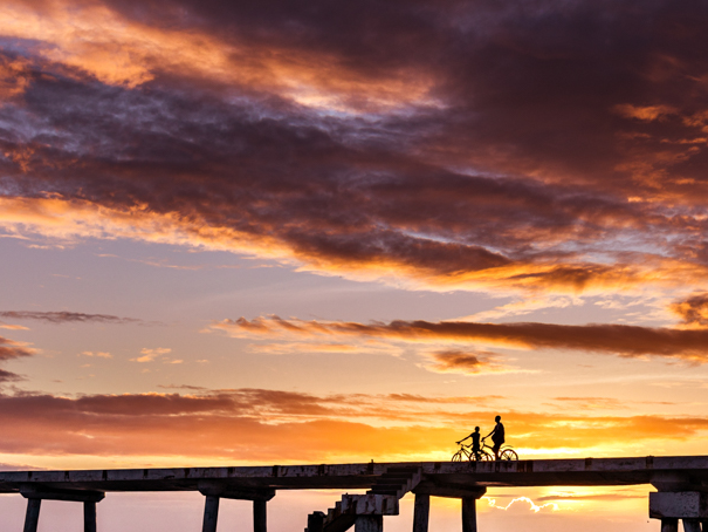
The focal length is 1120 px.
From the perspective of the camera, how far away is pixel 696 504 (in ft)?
113

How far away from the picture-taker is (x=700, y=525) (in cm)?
3587

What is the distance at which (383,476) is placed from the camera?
38465 mm

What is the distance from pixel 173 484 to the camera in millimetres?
46218

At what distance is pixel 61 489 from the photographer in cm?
4886

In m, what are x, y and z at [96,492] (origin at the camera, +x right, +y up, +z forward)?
(-11.17, -9.88, 49.26)

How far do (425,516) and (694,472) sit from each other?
9.94 m

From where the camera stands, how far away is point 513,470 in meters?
38.4

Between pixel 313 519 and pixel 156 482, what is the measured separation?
39.5 ft

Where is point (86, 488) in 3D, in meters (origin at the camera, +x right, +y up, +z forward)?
(-11.43, -9.52, 48.47)

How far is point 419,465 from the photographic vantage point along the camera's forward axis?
3928 centimetres

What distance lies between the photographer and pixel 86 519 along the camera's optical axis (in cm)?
4955

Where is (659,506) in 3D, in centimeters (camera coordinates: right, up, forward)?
(967, -763, 3502)

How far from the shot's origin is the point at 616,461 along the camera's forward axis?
36091mm
